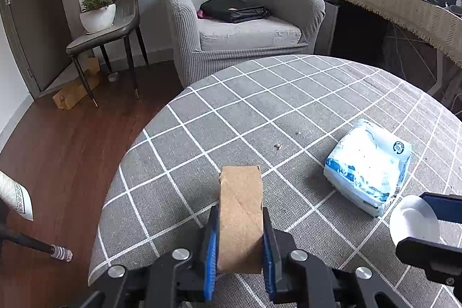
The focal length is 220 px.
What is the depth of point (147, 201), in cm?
13.6
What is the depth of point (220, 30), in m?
0.80
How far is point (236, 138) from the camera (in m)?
0.17
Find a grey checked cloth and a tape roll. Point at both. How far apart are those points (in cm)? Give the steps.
Grey checked cloth: at (298, 103), depth ≈ 20.5 cm
Tape roll: at (241, 223), depth ≈ 9.5 cm
Offset across the image ≈ 10.2 cm
Depth offset = 20.5 − 9.5 = 11.0 cm
Total distance = √(offset across the image² + depth offset²) = √(10.2² + 11.0²) = 15.0 cm
